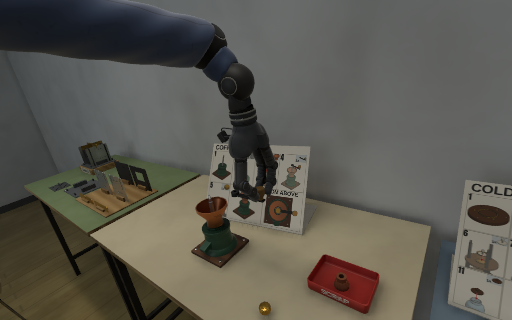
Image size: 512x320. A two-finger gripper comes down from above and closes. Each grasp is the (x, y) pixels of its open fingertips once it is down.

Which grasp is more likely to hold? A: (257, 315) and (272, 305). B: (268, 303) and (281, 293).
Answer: A

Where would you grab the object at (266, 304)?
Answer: [[254, 313], [275, 309]]

